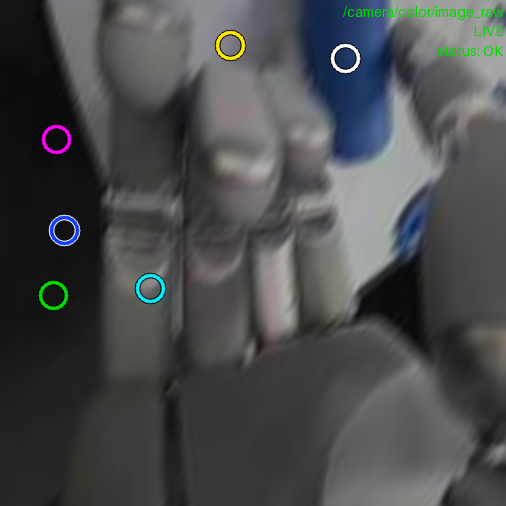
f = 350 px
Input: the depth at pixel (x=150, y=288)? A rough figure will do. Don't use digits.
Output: Three inches
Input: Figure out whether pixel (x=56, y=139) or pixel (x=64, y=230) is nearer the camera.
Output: Pixel (x=56, y=139)
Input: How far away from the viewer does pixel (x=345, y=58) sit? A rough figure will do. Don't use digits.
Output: Four inches
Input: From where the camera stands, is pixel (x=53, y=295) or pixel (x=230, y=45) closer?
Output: Pixel (x=230, y=45)
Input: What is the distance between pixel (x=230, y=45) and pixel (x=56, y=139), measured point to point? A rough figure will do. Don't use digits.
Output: Three inches
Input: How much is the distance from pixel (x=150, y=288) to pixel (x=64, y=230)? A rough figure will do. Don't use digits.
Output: Three inches
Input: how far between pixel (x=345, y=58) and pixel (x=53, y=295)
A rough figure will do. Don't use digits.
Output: Seven inches
